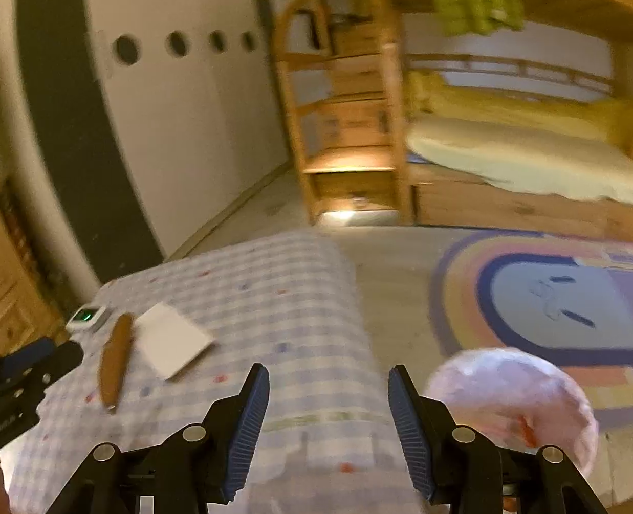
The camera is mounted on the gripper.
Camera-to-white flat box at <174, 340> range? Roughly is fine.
Looks like 348 millimeters.
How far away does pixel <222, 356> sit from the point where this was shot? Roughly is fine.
312 millimeters.
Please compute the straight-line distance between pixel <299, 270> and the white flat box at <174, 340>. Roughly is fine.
roughly 191 millimeters
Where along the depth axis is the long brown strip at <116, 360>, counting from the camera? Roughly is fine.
Roughly 314 millimeters.
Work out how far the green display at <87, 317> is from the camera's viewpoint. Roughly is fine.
It's 412 millimeters away.
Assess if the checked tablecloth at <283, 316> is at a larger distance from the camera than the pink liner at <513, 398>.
no
